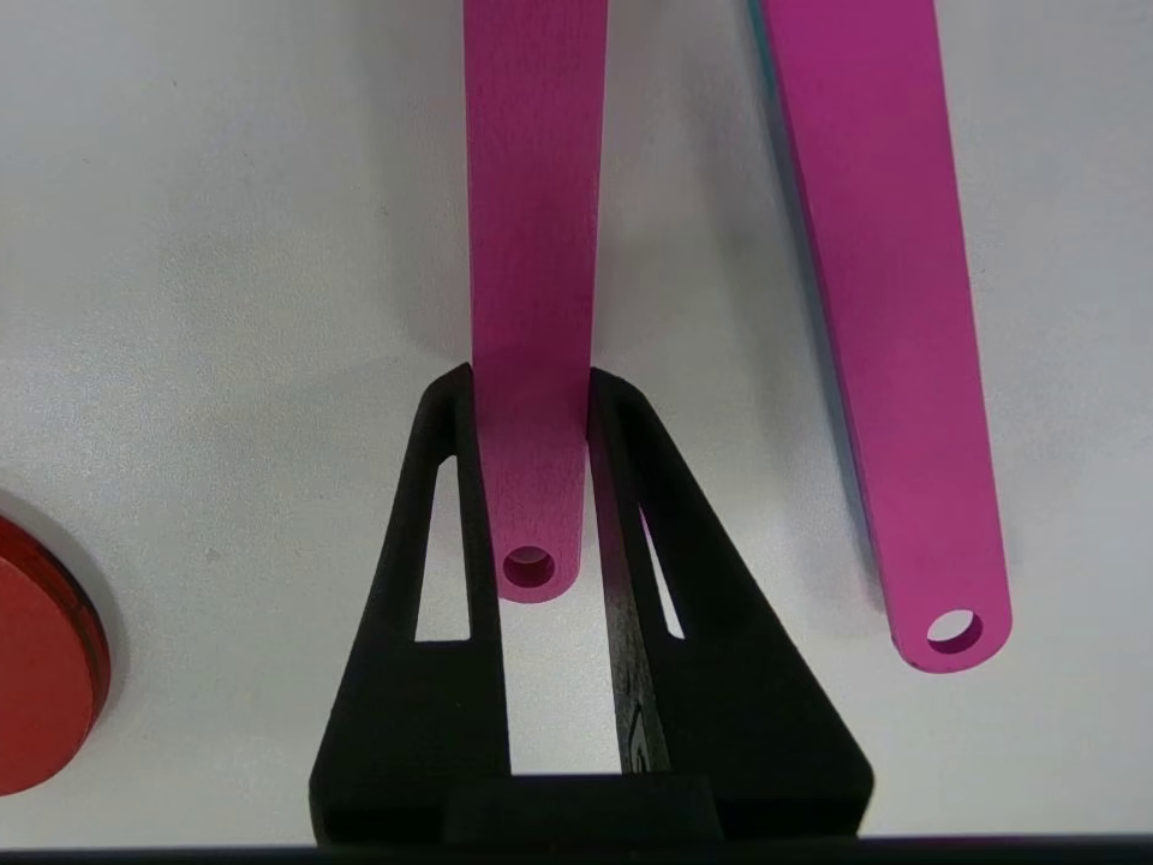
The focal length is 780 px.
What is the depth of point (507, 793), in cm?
6.1
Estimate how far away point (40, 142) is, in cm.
11.8
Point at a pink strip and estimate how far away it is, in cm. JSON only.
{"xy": [855, 49], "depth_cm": 10.2}
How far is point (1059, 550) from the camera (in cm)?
14.2
